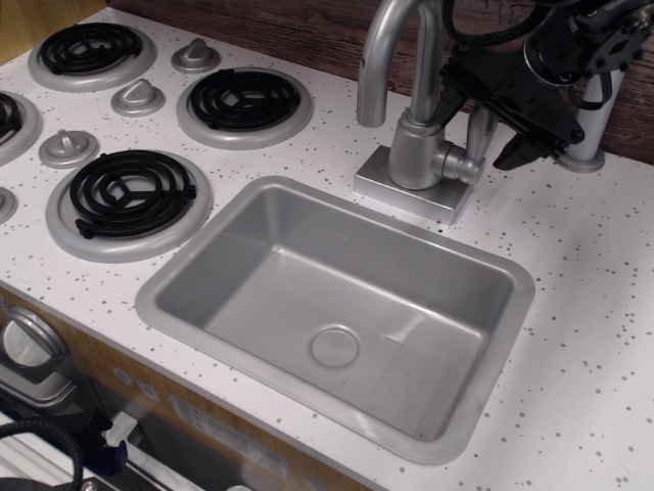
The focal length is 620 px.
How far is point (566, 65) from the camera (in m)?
0.35
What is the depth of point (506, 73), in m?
0.39
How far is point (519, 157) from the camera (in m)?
0.43
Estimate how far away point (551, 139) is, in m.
0.41
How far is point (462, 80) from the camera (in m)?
0.41
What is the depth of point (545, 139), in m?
0.41
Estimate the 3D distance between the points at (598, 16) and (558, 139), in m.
0.14
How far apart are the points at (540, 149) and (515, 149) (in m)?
0.02
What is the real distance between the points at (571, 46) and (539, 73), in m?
0.03
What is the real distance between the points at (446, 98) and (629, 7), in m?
0.15
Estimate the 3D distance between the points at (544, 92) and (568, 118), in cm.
4.1
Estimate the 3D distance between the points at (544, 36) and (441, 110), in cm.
10.5
